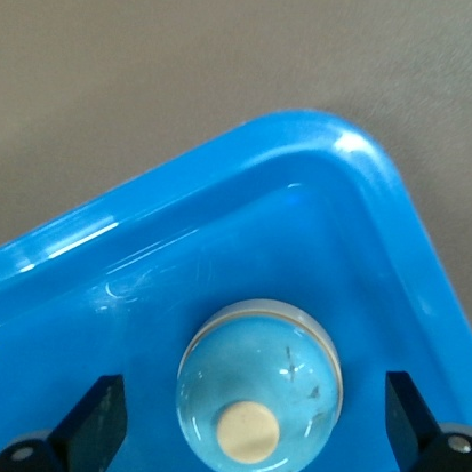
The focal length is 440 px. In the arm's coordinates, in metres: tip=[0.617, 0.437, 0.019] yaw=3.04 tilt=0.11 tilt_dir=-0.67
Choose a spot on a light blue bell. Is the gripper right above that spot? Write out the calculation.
Light blue bell: at (260, 388)
Going straight down, the gripper lands at: (254, 381)
Error right in the image ≈ 0.004 m
Error up in the image ≈ 0.003 m
Image right, in the arm's axes = (cos(yaw), sin(yaw)) = (cos(3.04), sin(3.04)) = (-0.995, 0.101)
Image up, in the arm's axes = (-sin(yaw), cos(yaw)) = (-0.101, -0.995)
Move = error right · image right + error up · image up = 0.004 · (-0.995, 0.101) + 0.003 · (-0.101, -0.995) = (-0.004, -0.003) m
Goal = tip + move = (0.617, 0.437) + (-0.004, -0.003) = (0.613, 0.434) m
Length of the move = √((-0.004)² + (-0.003)²) = 0.005 m
Lined up (within 0.02 m)? 0.005 < 0.02, so yes
